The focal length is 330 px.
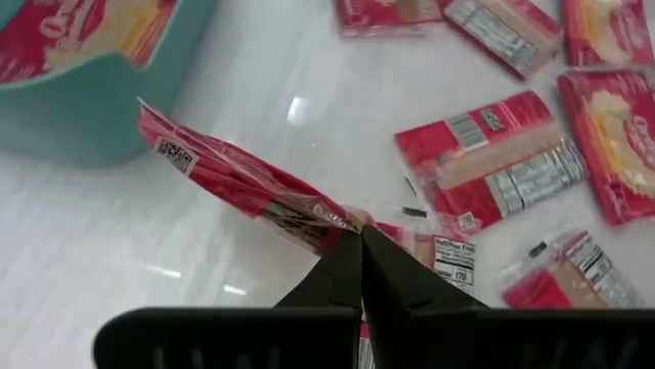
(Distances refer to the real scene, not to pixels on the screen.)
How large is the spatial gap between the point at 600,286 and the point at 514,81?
20.8 cm

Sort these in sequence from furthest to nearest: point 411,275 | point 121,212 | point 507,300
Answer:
point 507,300 > point 121,212 > point 411,275

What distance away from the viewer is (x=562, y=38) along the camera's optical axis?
1.211ft

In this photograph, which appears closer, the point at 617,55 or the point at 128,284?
the point at 128,284

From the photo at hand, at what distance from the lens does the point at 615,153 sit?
31.8 centimetres

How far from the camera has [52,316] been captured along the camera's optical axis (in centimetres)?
20.6

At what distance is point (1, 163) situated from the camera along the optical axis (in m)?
0.230

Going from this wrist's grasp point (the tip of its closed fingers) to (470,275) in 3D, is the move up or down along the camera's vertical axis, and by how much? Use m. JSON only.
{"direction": "down", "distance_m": 0.048}

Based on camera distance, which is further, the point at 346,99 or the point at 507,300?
the point at 346,99

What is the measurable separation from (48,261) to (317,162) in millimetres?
197

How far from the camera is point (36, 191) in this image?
0.228 m

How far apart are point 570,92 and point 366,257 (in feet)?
1.192

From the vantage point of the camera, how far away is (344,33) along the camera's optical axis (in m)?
0.324

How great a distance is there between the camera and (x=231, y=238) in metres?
0.242

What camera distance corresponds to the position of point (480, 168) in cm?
28.5

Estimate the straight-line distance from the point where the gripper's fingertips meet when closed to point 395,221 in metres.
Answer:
0.160

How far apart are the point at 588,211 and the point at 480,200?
0.389 feet

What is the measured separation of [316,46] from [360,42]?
0.148 ft

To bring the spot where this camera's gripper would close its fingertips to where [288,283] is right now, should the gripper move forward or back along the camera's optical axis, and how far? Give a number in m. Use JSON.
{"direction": "forward", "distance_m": 0.129}

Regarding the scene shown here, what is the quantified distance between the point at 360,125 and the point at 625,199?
256mm

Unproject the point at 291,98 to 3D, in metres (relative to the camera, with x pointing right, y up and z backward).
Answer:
(-0.034, 0.078, -0.290)

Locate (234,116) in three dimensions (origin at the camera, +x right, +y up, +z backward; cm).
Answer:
(-7.9, 5.9, -27.4)

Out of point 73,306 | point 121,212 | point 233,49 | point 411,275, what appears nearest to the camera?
point 411,275

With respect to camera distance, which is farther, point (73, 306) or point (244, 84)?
point (244, 84)

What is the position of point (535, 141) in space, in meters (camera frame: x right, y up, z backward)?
(0.190, 0.042, -0.305)

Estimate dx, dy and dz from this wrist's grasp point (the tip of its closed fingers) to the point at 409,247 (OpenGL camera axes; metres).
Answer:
(0.050, -0.026, -0.140)

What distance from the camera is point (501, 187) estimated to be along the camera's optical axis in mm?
283
